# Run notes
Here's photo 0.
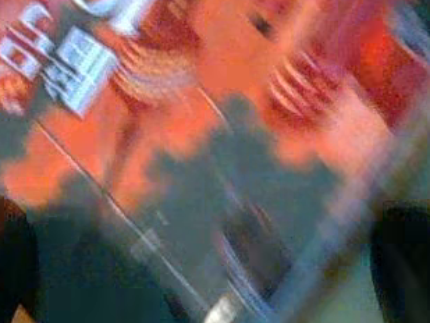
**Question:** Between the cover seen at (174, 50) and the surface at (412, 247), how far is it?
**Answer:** 0.050 m

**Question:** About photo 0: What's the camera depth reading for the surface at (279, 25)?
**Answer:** 0.092 m

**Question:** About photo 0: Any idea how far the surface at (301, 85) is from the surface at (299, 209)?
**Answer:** 0.019 m

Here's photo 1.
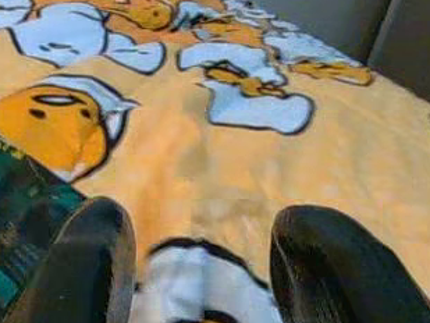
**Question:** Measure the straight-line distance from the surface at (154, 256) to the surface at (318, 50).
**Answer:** 0.560 m

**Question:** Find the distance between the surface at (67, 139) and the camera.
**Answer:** 0.375 m

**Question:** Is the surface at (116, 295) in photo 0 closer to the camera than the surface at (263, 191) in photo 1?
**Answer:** Yes

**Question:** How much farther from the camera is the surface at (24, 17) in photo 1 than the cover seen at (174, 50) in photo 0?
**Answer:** 0.532 m

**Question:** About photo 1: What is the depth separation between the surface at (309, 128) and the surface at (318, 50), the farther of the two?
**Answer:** 0.283 m

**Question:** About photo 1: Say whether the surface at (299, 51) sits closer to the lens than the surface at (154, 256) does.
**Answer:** No

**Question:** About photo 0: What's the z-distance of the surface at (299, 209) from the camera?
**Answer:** 0.085 m

